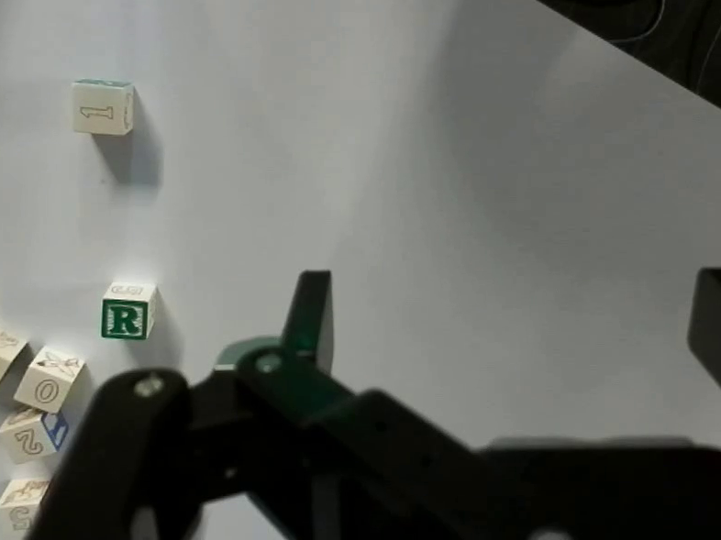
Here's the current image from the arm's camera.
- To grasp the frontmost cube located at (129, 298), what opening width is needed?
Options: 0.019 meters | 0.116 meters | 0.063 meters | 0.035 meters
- 0.035 meters
